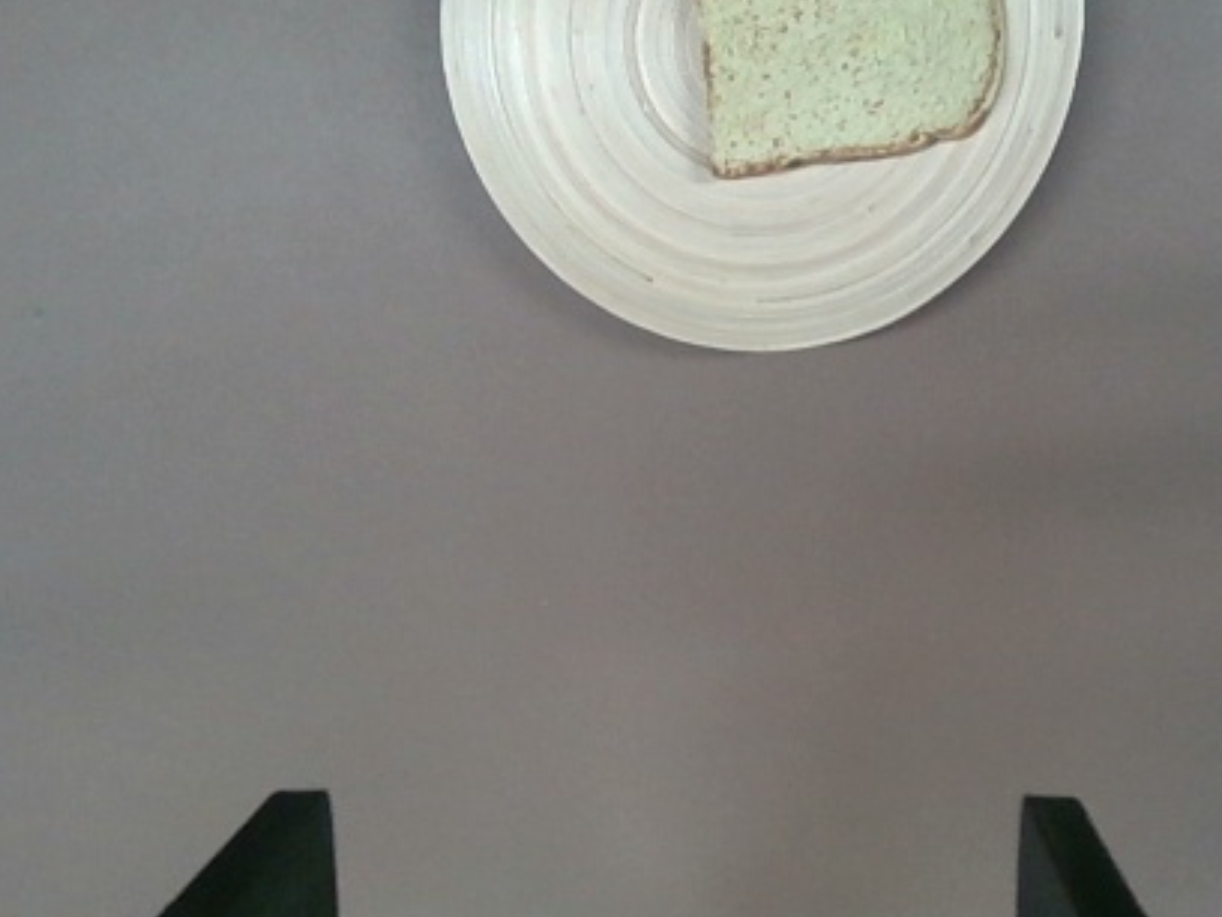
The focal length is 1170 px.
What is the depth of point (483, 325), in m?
0.619
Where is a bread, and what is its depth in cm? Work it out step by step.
Position in the image: (849, 25)
Edge pixels: (706, 54), (1001, 24)
Apparent size = √((1001 - 706)² + (54 - 24)²) = 297 px
Physical size ≈ 13.9 cm
Distance from the camera = focal length · physical size / apparent size = 1170 · 13.9 / 297 = 54.8 cm
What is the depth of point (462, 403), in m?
0.628
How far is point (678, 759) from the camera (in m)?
0.665
